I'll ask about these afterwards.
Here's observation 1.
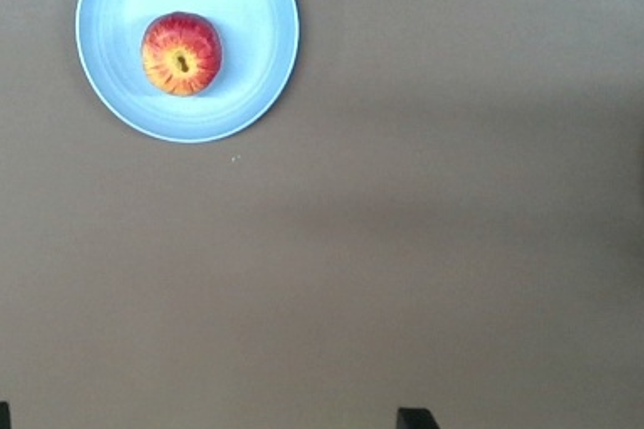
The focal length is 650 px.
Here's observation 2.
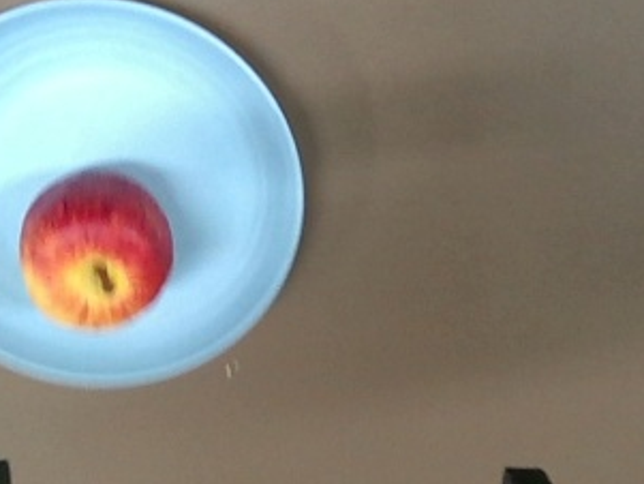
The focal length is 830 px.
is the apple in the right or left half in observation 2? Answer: Left.
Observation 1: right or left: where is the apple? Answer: Left.
